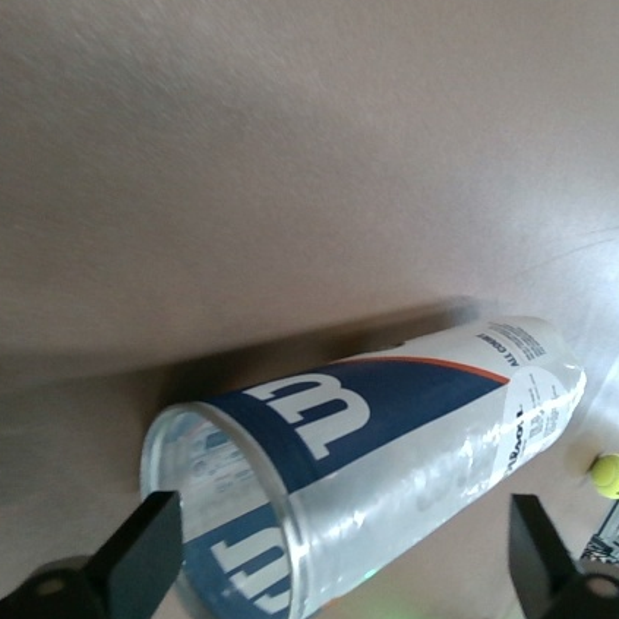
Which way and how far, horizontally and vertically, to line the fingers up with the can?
Left: 0.3 inches, then up: 0.7 inches
